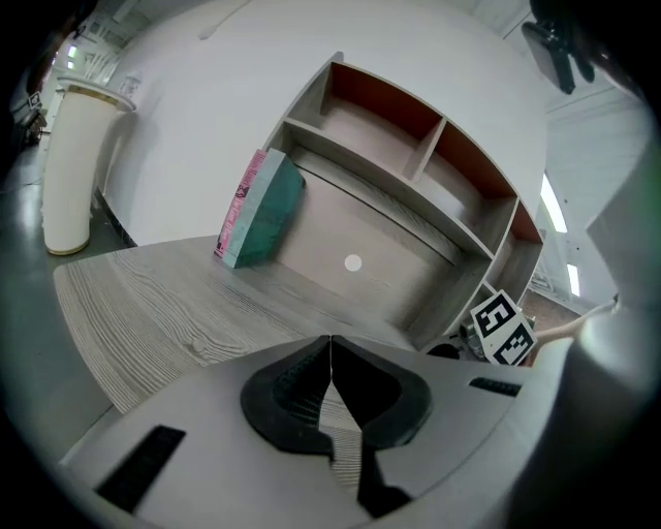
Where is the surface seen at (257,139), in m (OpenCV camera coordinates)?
(-0.217, -0.375, 0.387)

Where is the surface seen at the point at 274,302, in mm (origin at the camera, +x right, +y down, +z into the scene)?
(-103, 80, 286)

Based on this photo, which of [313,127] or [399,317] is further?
[399,317]

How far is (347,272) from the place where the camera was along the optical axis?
46.0 cm

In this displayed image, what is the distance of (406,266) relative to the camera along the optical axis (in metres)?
0.444

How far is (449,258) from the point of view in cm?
42.0

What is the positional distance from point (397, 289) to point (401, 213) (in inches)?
9.17

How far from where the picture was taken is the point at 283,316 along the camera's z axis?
26.3 centimetres

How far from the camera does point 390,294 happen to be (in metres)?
0.467

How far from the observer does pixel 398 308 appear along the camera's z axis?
47.5 centimetres

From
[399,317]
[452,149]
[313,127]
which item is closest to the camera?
[313,127]

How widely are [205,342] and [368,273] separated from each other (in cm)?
41.5

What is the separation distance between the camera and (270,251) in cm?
45.6

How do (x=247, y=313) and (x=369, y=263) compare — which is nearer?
(x=247, y=313)

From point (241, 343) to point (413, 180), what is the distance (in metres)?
0.406

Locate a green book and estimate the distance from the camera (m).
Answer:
[262, 212], 0.294 m

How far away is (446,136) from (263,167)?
452mm

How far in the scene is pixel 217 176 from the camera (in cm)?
41.5

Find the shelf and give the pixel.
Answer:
[413, 155]
